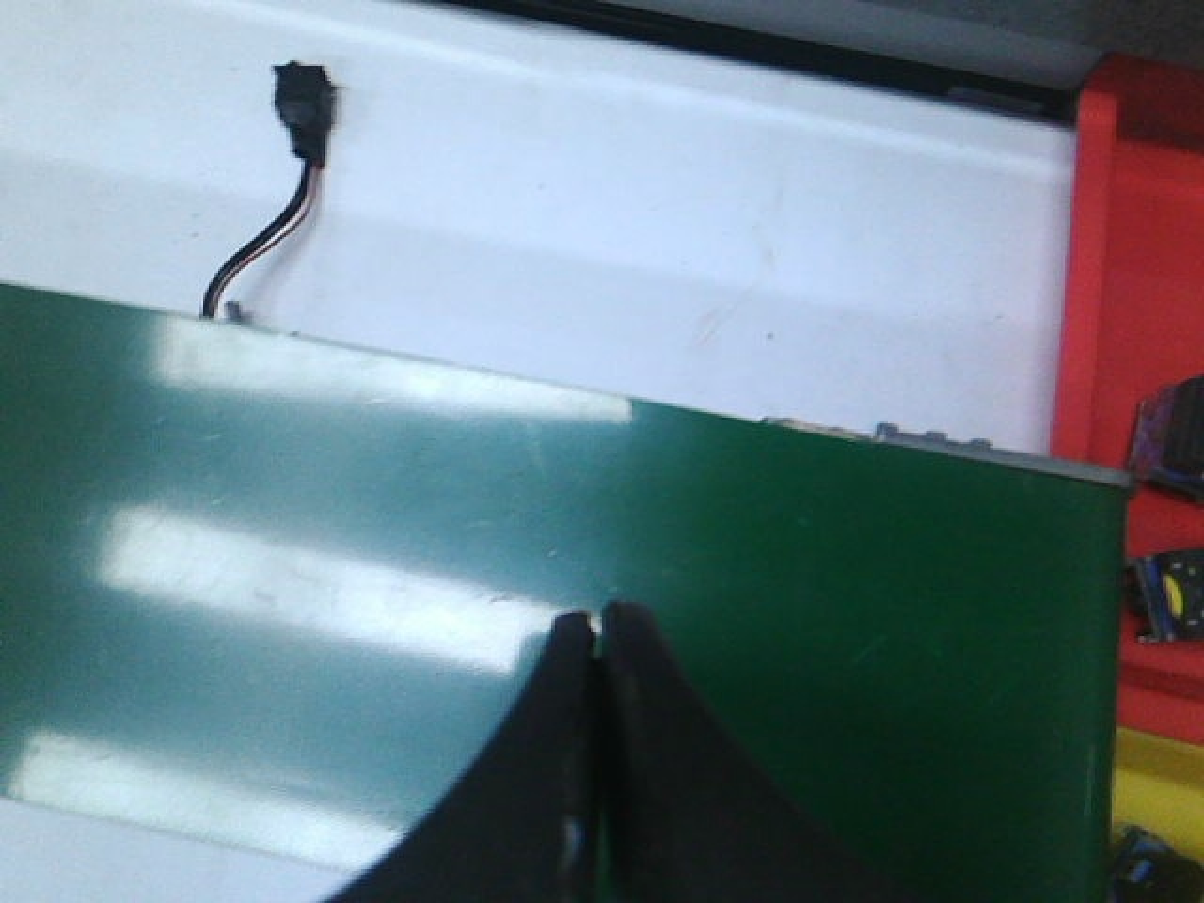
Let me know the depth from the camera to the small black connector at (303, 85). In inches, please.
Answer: Roughly 14.4 inches.
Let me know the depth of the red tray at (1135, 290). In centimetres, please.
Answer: Roughly 35.8 centimetres.
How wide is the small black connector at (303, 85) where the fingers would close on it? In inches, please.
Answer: Roughly 0.8 inches.
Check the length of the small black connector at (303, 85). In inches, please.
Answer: Roughly 1.5 inches.
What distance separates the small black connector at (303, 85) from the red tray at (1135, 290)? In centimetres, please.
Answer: Roughly 33.1 centimetres.
